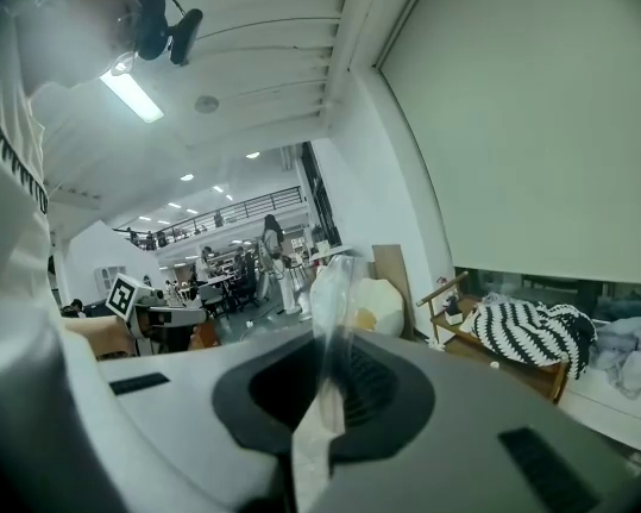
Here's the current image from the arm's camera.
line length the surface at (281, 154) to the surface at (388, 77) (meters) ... 4.28
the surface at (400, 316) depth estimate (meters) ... 1.60
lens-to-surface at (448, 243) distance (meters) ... 1.21
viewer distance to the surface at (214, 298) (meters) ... 3.33
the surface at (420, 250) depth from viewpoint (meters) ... 1.28
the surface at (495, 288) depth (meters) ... 1.24
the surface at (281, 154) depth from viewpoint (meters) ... 4.71
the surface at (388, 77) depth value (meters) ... 1.06
